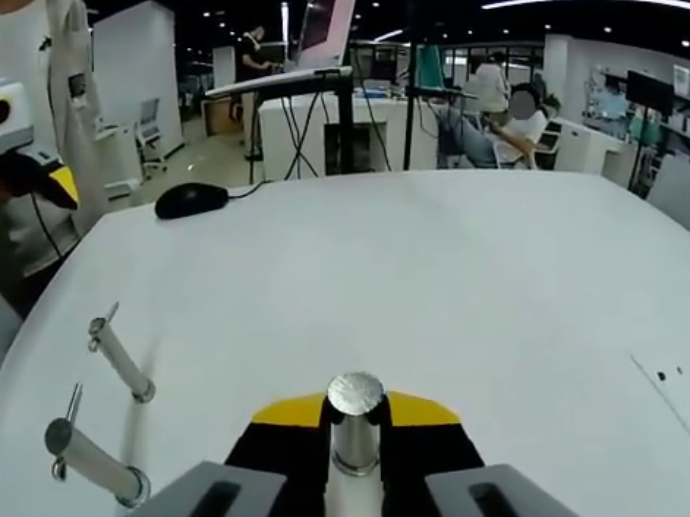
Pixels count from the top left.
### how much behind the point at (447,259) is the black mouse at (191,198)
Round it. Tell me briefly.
Roughly 0.09 metres.

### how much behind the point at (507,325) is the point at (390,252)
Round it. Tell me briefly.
Roughly 0.09 metres.

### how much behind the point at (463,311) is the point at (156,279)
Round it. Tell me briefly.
Roughly 0.04 metres.

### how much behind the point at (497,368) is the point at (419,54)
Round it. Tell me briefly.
Roughly 1.17 metres.

